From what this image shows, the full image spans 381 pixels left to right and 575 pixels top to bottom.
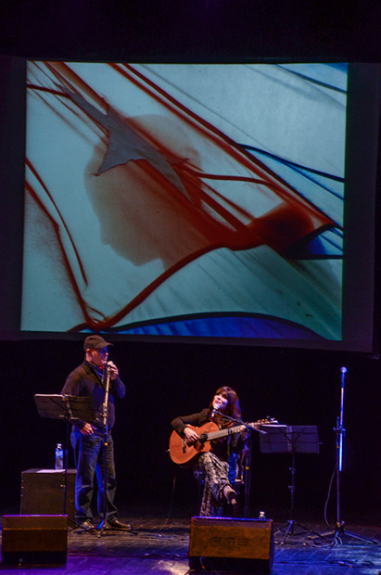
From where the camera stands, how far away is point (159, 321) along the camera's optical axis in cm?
1448

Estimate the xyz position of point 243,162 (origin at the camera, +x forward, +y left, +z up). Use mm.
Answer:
(14328, -481, 1135)

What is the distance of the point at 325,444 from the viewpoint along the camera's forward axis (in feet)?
50.7

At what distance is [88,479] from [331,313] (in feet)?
8.60

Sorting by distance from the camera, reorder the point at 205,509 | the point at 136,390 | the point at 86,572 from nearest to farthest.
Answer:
the point at 86,572
the point at 205,509
the point at 136,390

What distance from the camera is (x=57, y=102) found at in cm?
1470

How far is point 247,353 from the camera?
15484 millimetres

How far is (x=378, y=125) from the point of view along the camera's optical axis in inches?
555

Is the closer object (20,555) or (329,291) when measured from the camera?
(20,555)

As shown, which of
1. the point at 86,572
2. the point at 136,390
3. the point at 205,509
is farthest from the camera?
the point at 136,390

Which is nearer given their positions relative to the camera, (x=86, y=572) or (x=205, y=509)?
(x=86, y=572)

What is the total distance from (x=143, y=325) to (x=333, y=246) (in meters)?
1.91

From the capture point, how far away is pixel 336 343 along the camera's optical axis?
1400 centimetres

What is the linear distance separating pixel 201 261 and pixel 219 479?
2.36 metres

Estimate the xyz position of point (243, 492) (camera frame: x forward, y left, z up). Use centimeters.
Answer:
(1555, -52, -203)

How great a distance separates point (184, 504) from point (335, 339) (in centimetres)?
272

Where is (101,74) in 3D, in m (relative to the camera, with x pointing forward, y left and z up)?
(14.66, 0.83, 1.98)

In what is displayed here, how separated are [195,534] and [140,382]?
5.58 meters

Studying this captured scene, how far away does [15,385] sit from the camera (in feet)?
52.2

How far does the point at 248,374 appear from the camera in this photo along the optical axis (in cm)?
1554

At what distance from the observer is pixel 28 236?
581 inches

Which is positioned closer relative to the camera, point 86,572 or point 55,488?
point 86,572

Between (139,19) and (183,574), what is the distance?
646 cm
